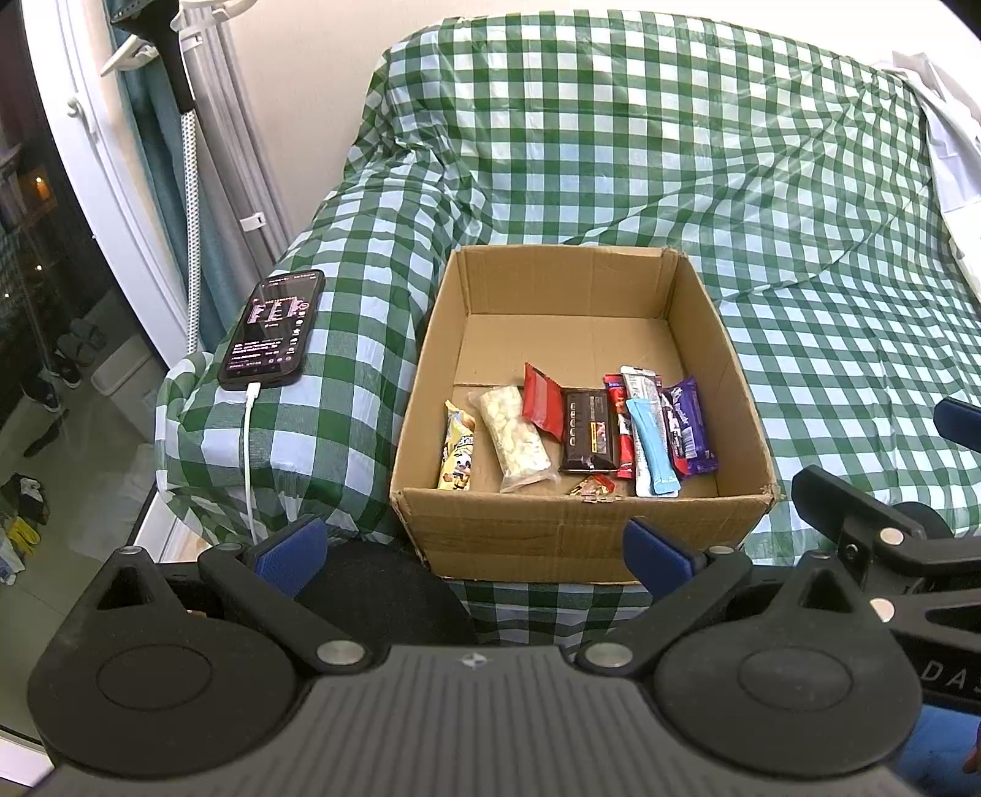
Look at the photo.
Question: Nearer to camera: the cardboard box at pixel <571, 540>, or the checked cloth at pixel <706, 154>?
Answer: The cardboard box

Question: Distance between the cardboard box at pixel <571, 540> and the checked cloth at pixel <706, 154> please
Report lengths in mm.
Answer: 715 mm

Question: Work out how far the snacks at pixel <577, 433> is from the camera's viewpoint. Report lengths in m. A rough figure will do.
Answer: 0.44 m

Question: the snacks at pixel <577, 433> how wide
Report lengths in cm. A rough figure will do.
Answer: 5 cm

